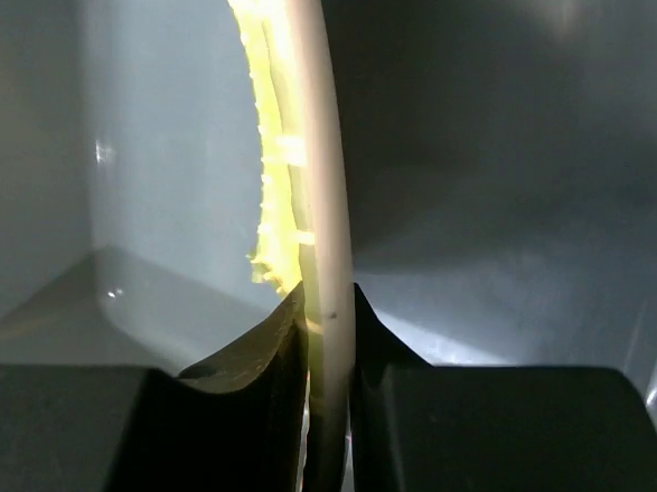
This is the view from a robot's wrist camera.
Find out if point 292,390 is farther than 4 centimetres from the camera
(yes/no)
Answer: Yes
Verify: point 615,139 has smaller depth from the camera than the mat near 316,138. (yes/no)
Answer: No
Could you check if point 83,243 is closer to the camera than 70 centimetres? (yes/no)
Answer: Yes
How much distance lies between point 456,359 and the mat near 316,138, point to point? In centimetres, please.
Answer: Around 17.7 centimetres.
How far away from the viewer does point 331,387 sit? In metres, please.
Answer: It's roughly 0.086 metres from the lens.
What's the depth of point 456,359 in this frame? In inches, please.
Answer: It's roughly 8.7 inches from the lens.
